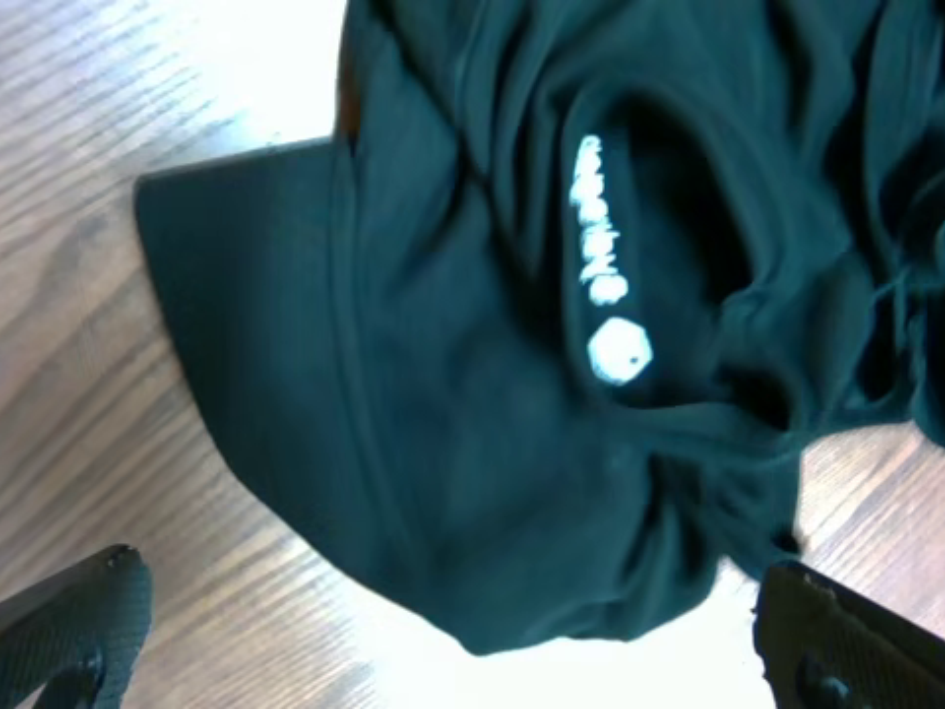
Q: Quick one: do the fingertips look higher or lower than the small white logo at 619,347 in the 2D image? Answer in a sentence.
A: The fingertips are lower in the 2D image.
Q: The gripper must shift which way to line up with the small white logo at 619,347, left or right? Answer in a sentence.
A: Aligning the TCP with the small white logo at 619,347 requires a shift to the right.
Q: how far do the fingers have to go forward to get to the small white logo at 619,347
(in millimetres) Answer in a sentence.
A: Projected onto the approach axis, the distance from the fingertips to the small white logo at 619,347 comes to 114 mm.
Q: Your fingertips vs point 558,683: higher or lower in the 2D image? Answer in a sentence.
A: In the 2D image, the fingertips appear higher than point 558,683.
